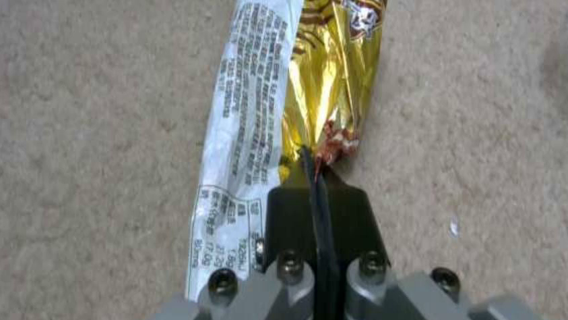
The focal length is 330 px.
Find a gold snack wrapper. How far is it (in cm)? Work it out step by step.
Pixel: (335, 56)
Opposite edges: (291, 58), (375, 74)
Size in pixels = √((375 − 291)² + (74 − 58)²) = 86 px
Physical size ≈ 4.1 cm
Depth = focal length × physical size / size in pixels = 330 × 4.1 / 86 = 15.7 cm
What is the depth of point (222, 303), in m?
0.09
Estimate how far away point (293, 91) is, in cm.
15.7
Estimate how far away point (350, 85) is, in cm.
15.2
